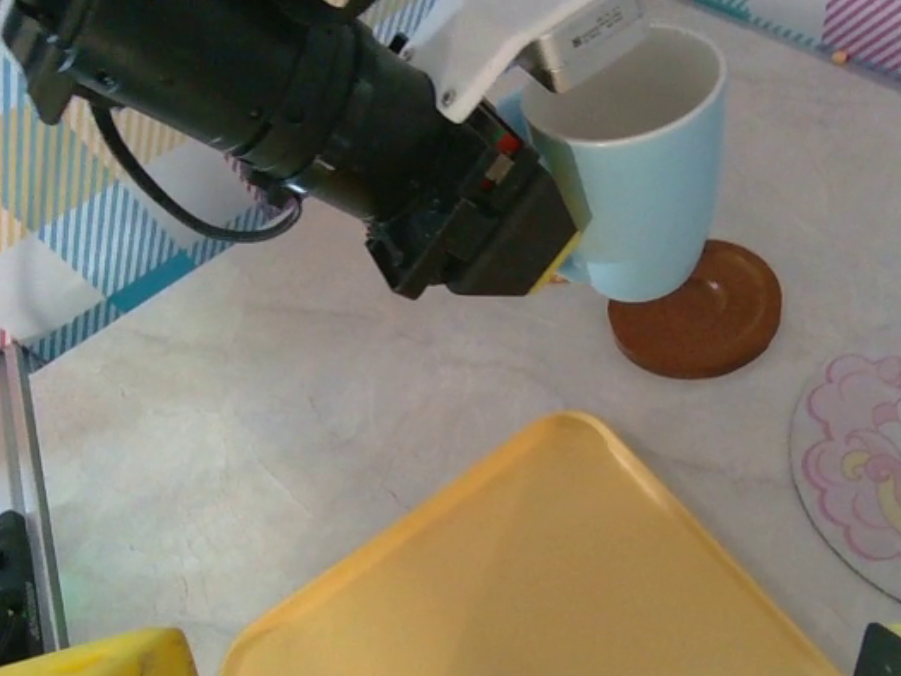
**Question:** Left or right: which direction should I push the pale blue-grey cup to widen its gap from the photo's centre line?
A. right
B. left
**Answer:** A

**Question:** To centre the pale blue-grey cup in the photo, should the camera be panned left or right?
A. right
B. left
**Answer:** A

